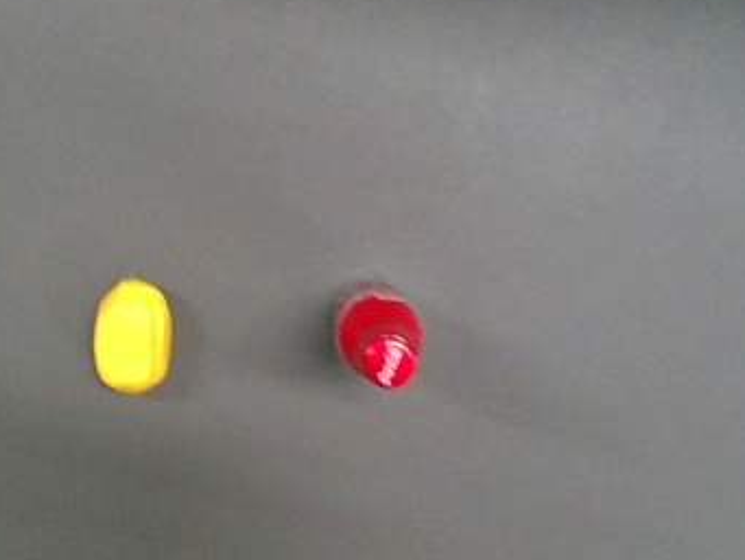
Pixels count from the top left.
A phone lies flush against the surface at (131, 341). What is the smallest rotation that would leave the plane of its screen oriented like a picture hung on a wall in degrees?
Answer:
83
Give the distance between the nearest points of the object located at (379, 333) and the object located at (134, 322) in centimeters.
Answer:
11.3
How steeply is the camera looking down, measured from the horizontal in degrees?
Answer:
83
